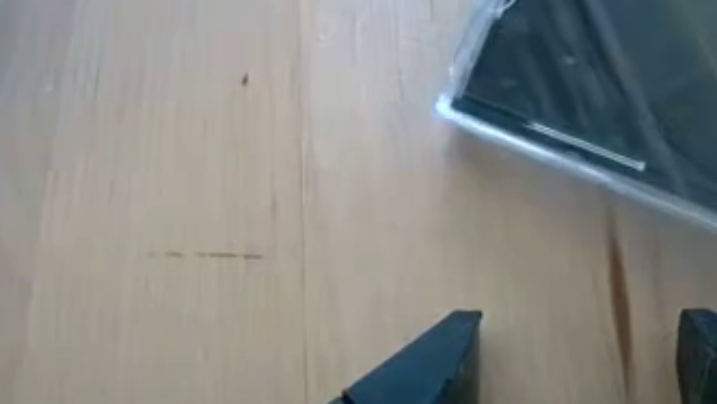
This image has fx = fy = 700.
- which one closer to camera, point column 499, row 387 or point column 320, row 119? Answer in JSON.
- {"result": "point column 499, row 387"}
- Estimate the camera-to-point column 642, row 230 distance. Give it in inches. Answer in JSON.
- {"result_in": 4.3}
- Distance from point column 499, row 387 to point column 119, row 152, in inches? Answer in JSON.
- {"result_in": 3.1}
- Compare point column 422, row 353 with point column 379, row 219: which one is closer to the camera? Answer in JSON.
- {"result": "point column 422, row 353"}
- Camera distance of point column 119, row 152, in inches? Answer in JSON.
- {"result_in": 5.3}
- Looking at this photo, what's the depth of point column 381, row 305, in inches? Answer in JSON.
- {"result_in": 4.4}
